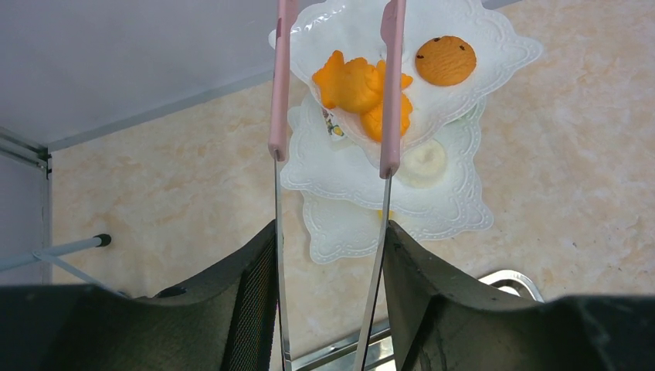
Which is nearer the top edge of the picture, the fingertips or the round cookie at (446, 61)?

the round cookie at (446, 61)

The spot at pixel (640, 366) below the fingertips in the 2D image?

yes

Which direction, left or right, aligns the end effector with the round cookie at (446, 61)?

right

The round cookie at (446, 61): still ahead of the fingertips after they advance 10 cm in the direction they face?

yes

